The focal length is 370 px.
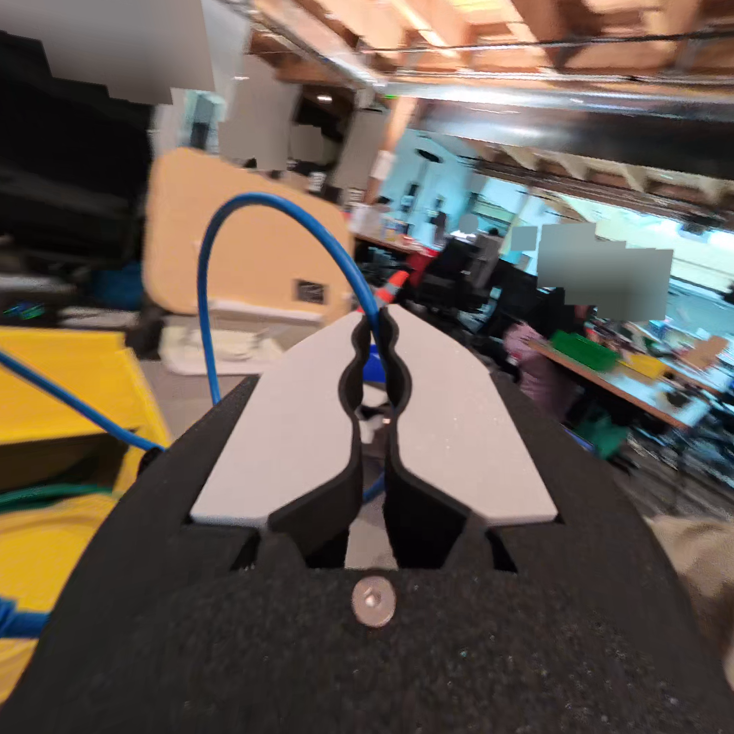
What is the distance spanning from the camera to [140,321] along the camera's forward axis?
661 mm

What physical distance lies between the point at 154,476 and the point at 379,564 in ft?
1.30

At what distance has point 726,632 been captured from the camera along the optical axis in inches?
14.12

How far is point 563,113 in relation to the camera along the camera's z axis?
4097 millimetres

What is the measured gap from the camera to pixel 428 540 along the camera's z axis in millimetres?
74

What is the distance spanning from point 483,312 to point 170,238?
3885 mm

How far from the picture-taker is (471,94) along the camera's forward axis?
437.8 centimetres

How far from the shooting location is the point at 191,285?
21.03 inches

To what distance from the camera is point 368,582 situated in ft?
0.17

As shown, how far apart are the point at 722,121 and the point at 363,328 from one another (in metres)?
4.85

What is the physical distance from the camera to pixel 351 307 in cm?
98.3

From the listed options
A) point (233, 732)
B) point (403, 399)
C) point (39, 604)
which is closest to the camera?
point (233, 732)

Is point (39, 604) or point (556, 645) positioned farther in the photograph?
point (39, 604)

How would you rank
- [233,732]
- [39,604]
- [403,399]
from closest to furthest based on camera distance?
[233,732]
[403,399]
[39,604]

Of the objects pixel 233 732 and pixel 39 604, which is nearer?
pixel 233 732

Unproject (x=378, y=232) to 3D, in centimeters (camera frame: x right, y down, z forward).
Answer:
(10.4, -120.7, 323.3)

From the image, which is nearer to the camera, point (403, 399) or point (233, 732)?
point (233, 732)

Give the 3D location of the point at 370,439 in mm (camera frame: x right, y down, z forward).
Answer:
(6, 88, 469)

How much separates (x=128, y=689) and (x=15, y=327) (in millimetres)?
632

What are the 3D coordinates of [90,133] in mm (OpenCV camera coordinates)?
(-962, -819, 1278)

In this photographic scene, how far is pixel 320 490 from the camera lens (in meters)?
0.07

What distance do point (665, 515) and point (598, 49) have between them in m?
4.49

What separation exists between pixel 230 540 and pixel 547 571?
0.05 meters
